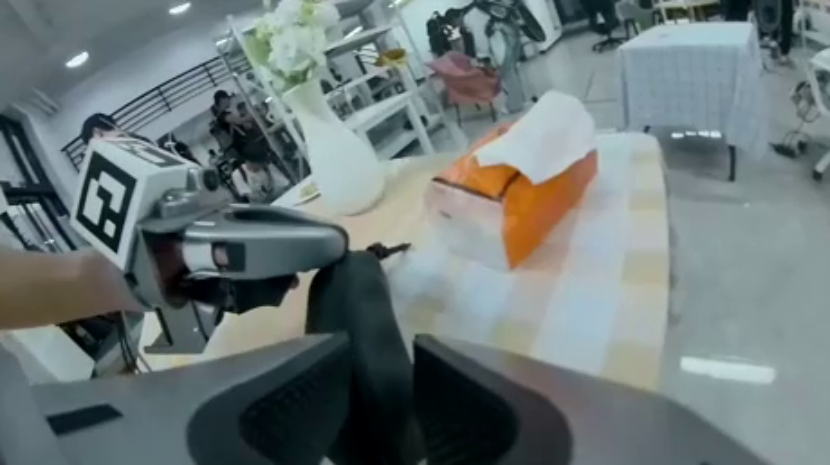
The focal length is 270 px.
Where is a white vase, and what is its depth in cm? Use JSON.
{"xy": [349, 173], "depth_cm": 38.0}
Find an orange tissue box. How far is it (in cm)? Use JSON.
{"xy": [488, 213], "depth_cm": 18.1}
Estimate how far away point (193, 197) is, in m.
0.17
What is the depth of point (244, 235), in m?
0.15
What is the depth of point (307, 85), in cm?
34.3
